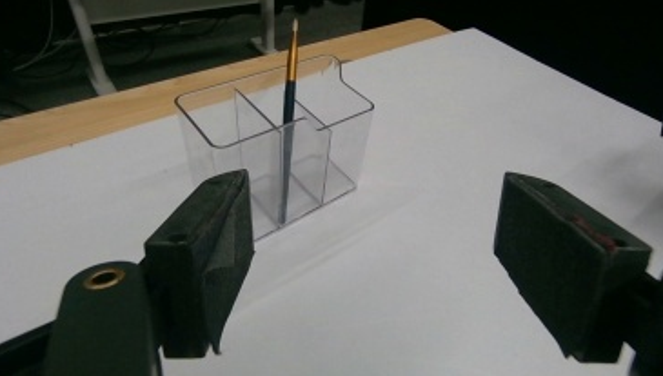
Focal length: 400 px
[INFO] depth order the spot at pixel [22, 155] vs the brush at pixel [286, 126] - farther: spot at pixel [22, 155]
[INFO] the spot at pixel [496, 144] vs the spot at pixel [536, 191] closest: spot at pixel [536, 191]
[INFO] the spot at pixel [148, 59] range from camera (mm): 1723
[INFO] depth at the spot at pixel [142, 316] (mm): 58
